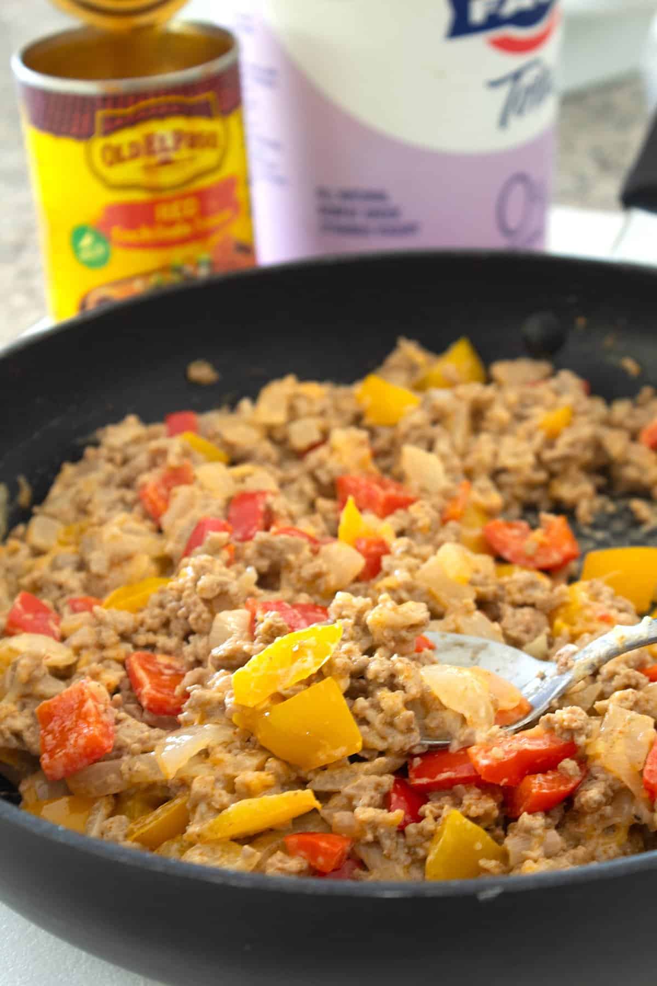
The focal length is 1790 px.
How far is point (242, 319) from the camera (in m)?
0.58
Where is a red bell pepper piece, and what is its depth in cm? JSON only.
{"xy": [520, 755], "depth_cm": 40.6}
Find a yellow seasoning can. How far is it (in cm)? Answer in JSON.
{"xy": [134, 157], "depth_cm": 56.7}
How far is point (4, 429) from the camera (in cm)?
52.8
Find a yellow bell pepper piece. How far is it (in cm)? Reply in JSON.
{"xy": [258, 814], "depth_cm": 39.5}
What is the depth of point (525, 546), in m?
0.52
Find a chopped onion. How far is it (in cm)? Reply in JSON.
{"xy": [189, 745], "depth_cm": 41.4}
